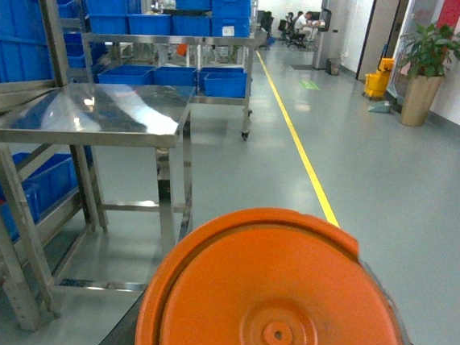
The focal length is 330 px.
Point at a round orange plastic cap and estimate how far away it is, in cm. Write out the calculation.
Pixel: (265, 300)
Edge pixels: (144, 297), (384, 297)
Span in pixels = 384 − 144 = 240 px
Physical span ≈ 5.2 cm
Distance from the camera = focal length × physical span ÷ span in pixels = 330 × 5.2 ÷ 240 = 7.2 cm
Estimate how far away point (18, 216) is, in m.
1.01
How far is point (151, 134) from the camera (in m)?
0.86
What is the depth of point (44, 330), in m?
1.25
